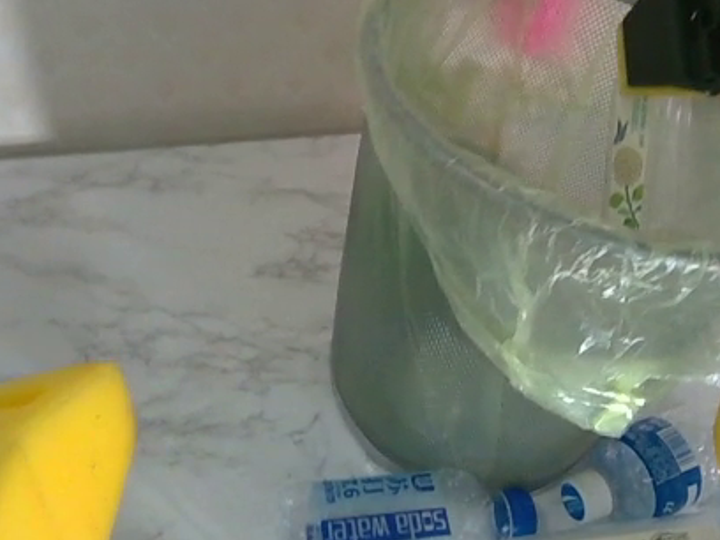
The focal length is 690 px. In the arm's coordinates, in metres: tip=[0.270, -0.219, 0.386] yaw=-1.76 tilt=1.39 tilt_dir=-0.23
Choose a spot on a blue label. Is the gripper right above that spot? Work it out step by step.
Blue label: at (653, 438)
Going straight down, the gripper lands: below the picture
Gap right in the picture ≈ 0.236 m
Gap up in the picture ≈ 0.197 m
Picture right, in the arm's axes = (cos(yaw), sin(yaw)) = (cos(-1.76), sin(-1.76)) = (-0.188, -0.982)
Picture up, in the arm's axes = (-sin(yaw), cos(yaw)) = (0.982, -0.188)
Move = gap right · picture right + gap up · picture up = 0.236 · (-0.188, -0.982) + 0.197 · (0.982, -0.188) = (0.149, -0.269) m
Goal = tip + move = (0.270, -0.219) + (0.149, -0.269) = (0.419, -0.488) m
Length of the move = √(0.149² + (-0.269)²) = 0.308 m
Lined up (within 0.02 m)? 0.308 ≥ 0.02, so no
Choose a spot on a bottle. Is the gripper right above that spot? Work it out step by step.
Bottle: at (378, 533)
Going straight down, the gripper lands: below the picture
Gap right in the picture ≈ 0.051 m
Gap up in the picture ≈ 0.116 m
Picture right, in the arm's axes = (cos(yaw), sin(yaw)) = (cos(-1.76), sin(-1.76)) = (-0.188, -0.982)
Picture up, in the arm's axes = (-sin(yaw), cos(yaw)) = (0.982, -0.188)
Move = gap right · picture right + gap up · picture up = 0.051 · (-0.188, -0.982) + 0.116 · (0.982, -0.188) = (0.104, -0.072) m
Goal = tip + move = (0.270, -0.219) + (0.104, -0.072) = (0.374, -0.291) m
Length of the move = √(0.104² + (-0.072)²) = 0.126 m
Lined up (within 0.02 m)? 0.126 ≥ 0.02, so no
